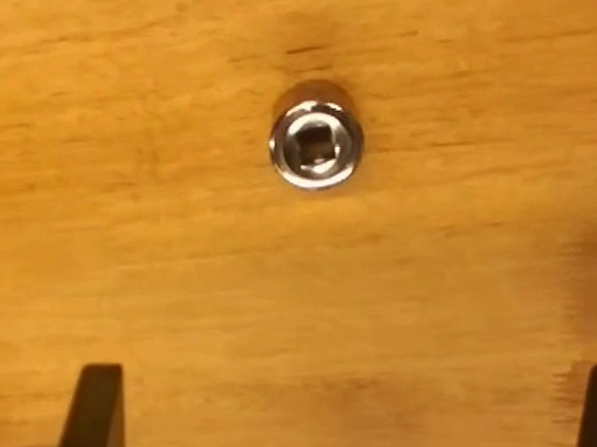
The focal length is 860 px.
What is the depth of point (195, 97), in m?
0.27
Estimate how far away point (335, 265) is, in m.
0.29
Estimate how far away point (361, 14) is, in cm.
25.5
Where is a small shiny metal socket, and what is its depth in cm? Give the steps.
Location: (314, 142)
Edge pixels: (301, 82), (327, 187)
Span in the image = √((327 − 301)² + (187 − 82)²) = 108 px
Physical span ≈ 3.2 cm
Depth = focal length × physical span ÷ span in the image = 860 × 3.2 ÷ 108 = 25.5 cm
